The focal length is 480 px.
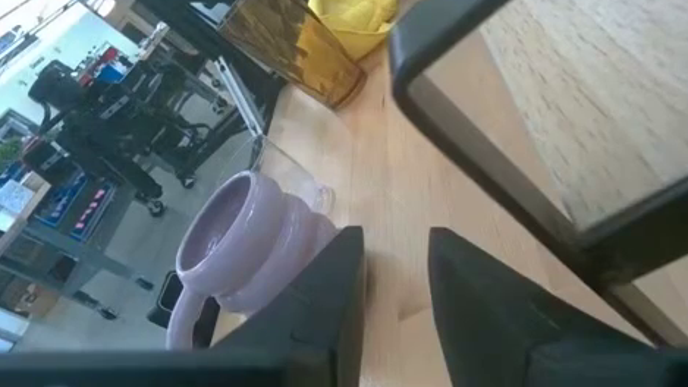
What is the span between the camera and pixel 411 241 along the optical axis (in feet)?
1.081

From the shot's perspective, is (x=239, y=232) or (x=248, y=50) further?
(x=248, y=50)

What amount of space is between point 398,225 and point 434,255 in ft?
0.805

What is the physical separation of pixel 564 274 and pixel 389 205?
0.163m

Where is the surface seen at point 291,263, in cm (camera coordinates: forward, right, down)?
(29.8, -3.2, 4.3)

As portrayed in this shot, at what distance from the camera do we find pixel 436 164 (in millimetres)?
358

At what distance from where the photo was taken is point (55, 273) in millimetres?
3779

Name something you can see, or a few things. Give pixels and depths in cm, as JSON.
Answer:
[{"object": "purple ringed mug", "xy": [244, 238], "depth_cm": 28.3}]

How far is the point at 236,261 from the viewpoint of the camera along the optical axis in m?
0.284

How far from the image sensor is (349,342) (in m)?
0.073

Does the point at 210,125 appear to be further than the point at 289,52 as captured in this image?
Yes

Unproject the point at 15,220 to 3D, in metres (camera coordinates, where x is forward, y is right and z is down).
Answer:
(3.464, -2.341, 0.191)

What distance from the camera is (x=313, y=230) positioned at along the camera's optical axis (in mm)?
316

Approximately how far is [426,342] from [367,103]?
30.4cm

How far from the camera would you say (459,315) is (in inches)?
3.46

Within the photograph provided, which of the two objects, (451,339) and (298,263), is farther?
(298,263)

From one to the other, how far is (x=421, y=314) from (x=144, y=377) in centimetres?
26.4

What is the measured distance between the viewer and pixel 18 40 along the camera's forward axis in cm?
413.6
